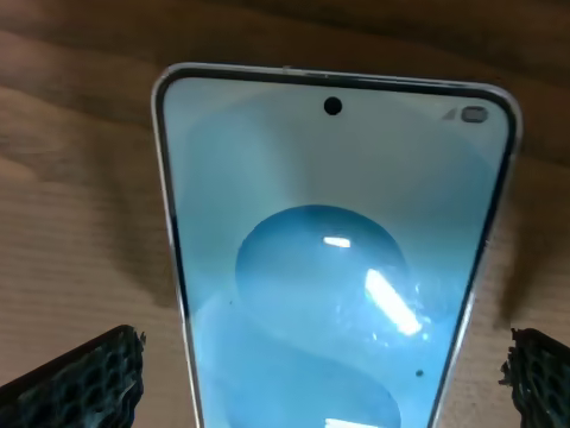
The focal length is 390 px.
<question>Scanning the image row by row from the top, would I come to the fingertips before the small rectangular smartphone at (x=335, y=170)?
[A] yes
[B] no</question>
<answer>B</answer>
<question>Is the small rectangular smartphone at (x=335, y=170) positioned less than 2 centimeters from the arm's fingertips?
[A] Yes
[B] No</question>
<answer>B</answer>
